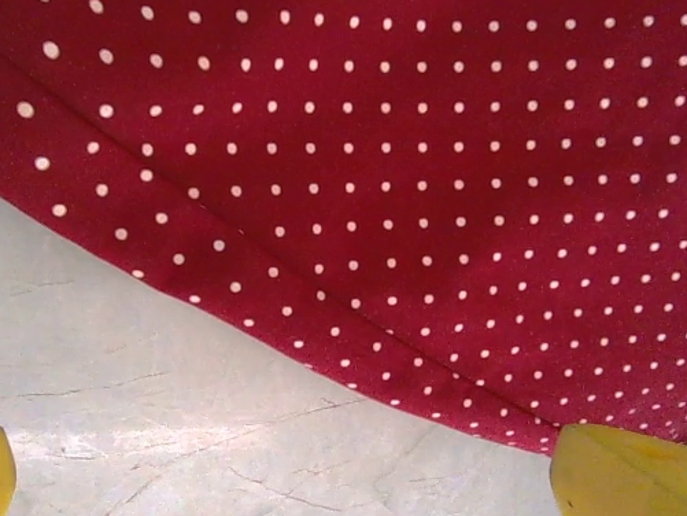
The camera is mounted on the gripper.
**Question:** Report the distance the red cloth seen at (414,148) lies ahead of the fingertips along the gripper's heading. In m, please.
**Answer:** 0.102 meters.

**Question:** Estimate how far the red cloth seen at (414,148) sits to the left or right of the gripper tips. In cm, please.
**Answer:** 4.4 centimeters to the right.

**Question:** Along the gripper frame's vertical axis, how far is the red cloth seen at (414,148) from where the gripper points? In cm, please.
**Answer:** 2.6 centimeters up.

